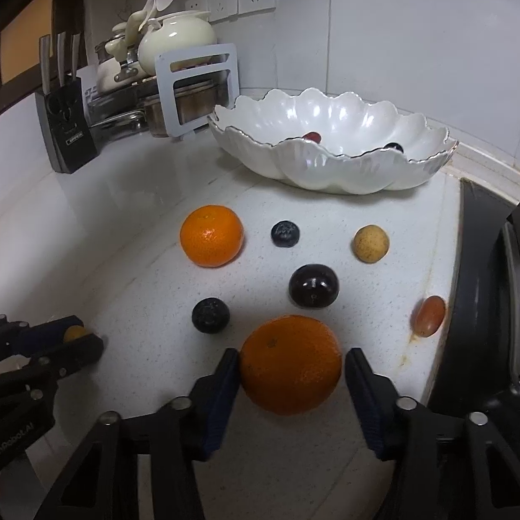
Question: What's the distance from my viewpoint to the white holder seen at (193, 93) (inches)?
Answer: The white holder seen at (193, 93) sits about 13.6 in away.

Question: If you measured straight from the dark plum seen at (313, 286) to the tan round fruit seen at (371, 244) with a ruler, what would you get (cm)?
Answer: Roughly 5.7 cm.

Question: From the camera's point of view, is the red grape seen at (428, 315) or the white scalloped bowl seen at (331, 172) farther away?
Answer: It would be the white scalloped bowl.

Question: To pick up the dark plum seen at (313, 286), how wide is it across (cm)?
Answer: It measures about 2.9 cm.

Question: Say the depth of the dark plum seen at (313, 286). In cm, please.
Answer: Depth: 14.4 cm.

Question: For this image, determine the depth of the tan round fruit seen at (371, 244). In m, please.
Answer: Maybe 0.170 m.

